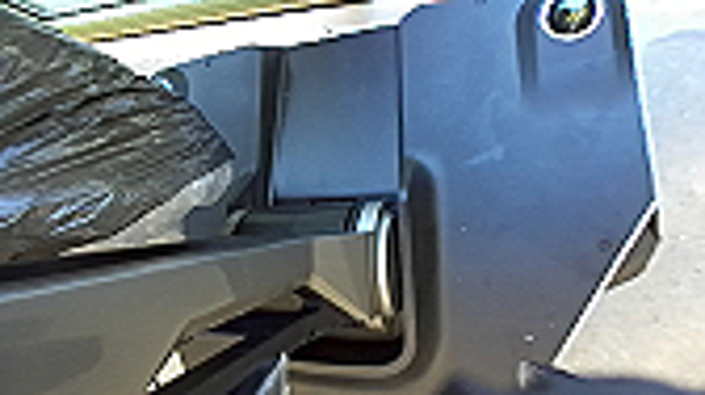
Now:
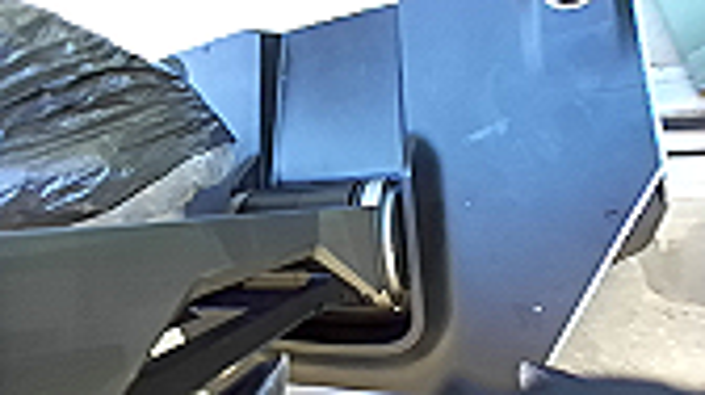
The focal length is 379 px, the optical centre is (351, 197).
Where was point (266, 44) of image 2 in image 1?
[267, 60]
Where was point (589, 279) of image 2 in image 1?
[581, 310]
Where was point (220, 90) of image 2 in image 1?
[220, 105]
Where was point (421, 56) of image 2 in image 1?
[421, 80]
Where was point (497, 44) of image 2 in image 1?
[496, 71]
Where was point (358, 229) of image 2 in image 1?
[353, 255]
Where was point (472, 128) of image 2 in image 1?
[469, 153]
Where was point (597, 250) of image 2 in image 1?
[589, 282]
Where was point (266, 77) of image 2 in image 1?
[267, 93]
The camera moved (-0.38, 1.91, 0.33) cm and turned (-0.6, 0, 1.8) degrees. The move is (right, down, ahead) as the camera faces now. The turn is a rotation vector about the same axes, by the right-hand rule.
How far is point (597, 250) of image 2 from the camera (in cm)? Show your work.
In image 1: (589, 282)
Lens distortion: small
With the camera's turn undone = (589, 282) rotated by (0.6, 0, -1.8) degrees = (591, 270)
Shift in y = 270 - 250 = 20 px
Pixels from centre = 270 - 197 = 73 px
Depth = (focal length · move down - pixels from centre · move ahead) / shift = (379 · 1.91 - 73 · 0.33) / 20 = (723.89 - 24.09) / 20 = 699.8 / 20 = 35.0 cm
